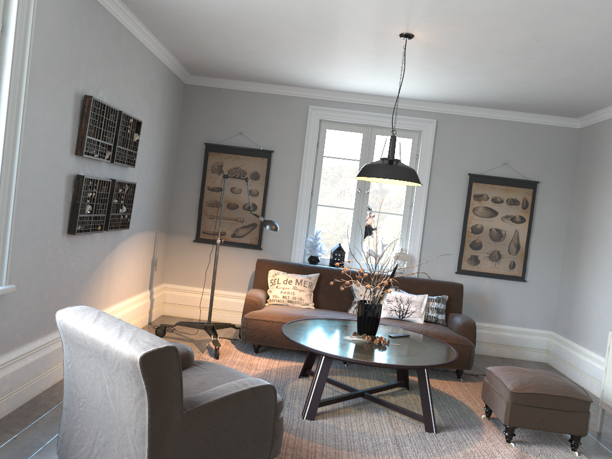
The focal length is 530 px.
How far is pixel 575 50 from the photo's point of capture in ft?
12.4

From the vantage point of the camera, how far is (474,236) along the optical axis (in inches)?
234

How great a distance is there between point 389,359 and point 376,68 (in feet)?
8.80

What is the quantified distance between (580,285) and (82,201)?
4.82 metres

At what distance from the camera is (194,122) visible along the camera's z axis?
604 centimetres

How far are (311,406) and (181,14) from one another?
3.00 meters

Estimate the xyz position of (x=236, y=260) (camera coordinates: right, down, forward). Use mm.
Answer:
(-791, 392, 6073)

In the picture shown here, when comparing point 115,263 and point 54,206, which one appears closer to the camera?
point 54,206

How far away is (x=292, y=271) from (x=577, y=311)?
9.78ft

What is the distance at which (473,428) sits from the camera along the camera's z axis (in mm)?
3688

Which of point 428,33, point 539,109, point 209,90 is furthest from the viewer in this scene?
point 209,90

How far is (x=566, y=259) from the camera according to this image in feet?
19.2

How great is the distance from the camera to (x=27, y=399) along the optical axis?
130 inches

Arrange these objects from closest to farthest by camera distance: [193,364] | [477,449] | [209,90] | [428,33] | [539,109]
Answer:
1. [193,364]
2. [477,449]
3. [428,33]
4. [539,109]
5. [209,90]

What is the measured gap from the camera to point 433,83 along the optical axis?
16.8 feet

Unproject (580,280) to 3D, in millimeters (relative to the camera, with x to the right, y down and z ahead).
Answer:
(2851, 567, 5515)

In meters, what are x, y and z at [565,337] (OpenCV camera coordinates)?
(2.78, 1.19, 5.67)

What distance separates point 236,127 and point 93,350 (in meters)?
4.13

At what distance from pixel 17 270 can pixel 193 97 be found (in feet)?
11.3

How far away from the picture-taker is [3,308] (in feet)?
9.82

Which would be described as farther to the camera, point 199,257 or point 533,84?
point 199,257

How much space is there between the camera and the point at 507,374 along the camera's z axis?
365 cm
